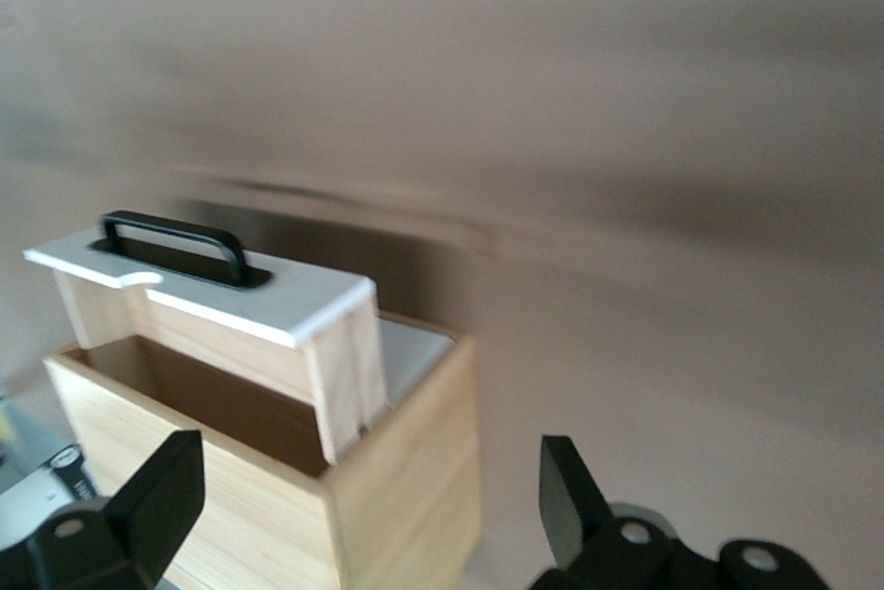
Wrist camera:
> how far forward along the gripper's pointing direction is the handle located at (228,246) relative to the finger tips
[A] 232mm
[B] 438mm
A
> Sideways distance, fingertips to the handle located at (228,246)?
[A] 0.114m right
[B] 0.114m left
B
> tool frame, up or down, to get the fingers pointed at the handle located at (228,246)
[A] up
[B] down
A
